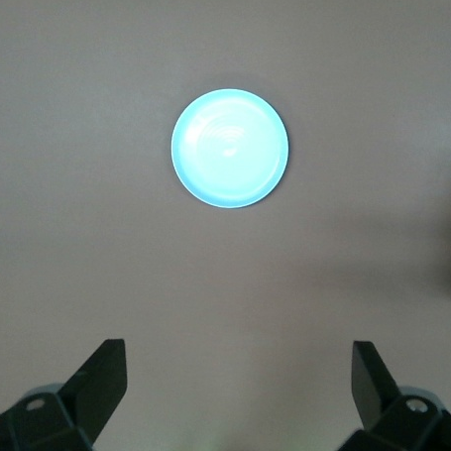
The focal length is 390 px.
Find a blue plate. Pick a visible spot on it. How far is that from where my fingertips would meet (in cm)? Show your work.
Where the fingertips would meet: at (238, 362), depth ≈ 16.4 cm
Blue plate: at (230, 141), depth ≈ 61.3 cm
Ahead = object depth - fingertip depth = 61.3 - 16.4 = 44.9 cm
Right of the fingertips ≈ -4.1 cm
Down from the fingertips ≈ -18.3 cm
Straight-line distance = sqrt(ahead^2 + right^2 + down^2) = sqrt(44.9^2 + (-4.1)^2 + (-18.3)^2) = 48.7 cm
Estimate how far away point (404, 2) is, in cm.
57.9
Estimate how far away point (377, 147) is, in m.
0.61
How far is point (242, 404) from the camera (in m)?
0.69
